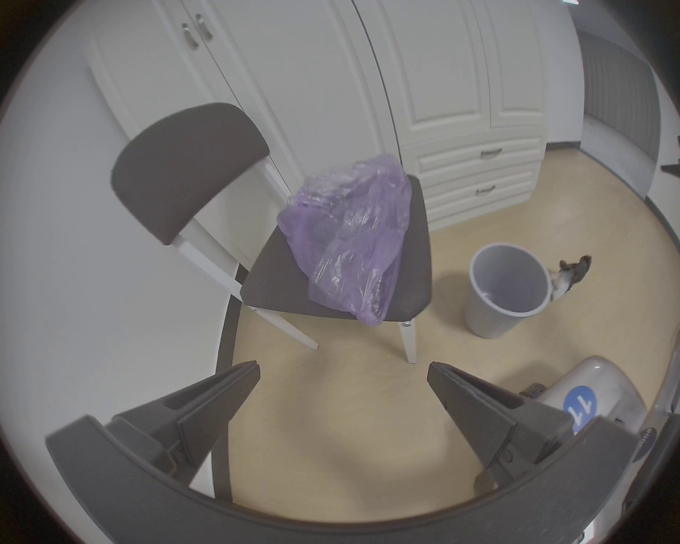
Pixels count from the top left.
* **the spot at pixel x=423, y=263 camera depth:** 25.6 centimeters.
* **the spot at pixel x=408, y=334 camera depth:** 31.7 centimeters.
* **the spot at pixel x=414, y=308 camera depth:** 22.4 centimeters.
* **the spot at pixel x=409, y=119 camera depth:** 46.4 centimeters.
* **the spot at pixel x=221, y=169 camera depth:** 32.8 centimeters.
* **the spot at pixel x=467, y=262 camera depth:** 68.3 centimeters.
